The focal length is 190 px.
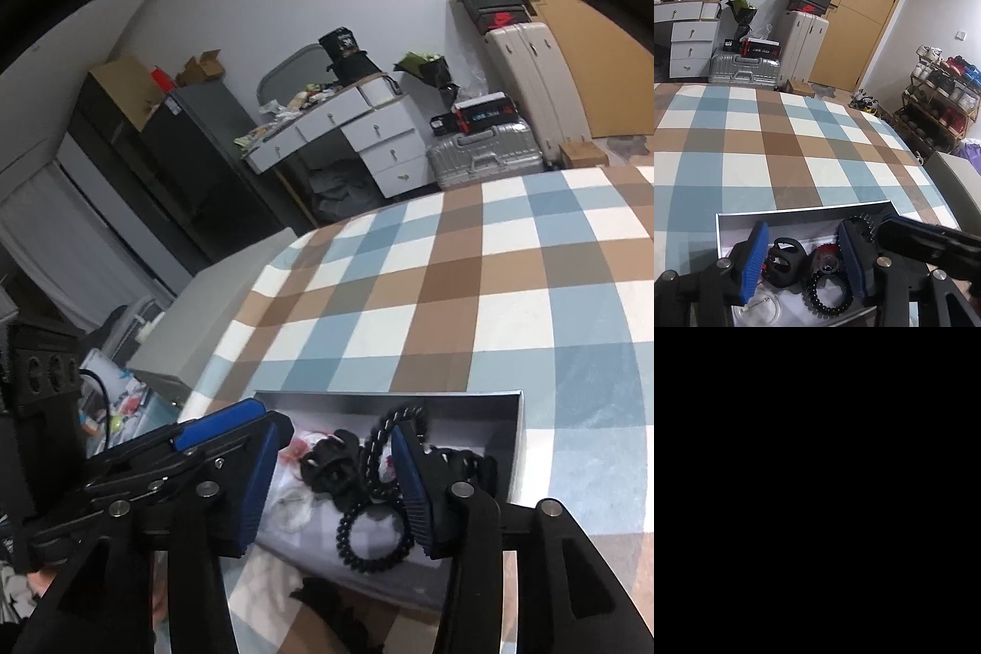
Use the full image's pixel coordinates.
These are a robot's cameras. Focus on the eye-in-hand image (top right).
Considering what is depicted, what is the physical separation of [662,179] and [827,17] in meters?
2.095

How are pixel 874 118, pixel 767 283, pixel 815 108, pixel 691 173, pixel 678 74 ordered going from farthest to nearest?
1. pixel 678 74
2. pixel 874 118
3. pixel 815 108
4. pixel 691 173
5. pixel 767 283

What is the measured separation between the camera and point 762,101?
0.409 meters

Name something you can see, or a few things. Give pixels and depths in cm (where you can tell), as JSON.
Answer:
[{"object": "shallow open box", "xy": [803, 212], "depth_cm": 15.5}, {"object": "clear ring", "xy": [758, 313]}, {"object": "black spiral band", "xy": [828, 293]}, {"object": "checked cloth", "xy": [740, 152], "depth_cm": 26.6}]

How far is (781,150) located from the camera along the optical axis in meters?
0.302

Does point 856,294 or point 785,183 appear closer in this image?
point 856,294

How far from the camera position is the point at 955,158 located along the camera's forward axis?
53.5 centimetres

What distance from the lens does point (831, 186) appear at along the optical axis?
282mm

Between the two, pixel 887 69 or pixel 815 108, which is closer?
pixel 815 108

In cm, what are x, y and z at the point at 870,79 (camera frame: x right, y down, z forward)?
(68.6, -106.4, 222.8)

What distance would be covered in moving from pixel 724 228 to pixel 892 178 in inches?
12.71

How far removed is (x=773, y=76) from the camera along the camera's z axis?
1202mm

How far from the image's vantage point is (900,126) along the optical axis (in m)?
1.627

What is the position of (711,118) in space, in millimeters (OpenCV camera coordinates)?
(-187, -84, 303)

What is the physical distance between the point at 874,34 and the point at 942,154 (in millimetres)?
2055

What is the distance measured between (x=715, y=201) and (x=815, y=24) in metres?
1.484

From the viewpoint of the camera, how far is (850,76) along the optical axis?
7.215 feet

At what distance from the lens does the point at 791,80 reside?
4.697ft
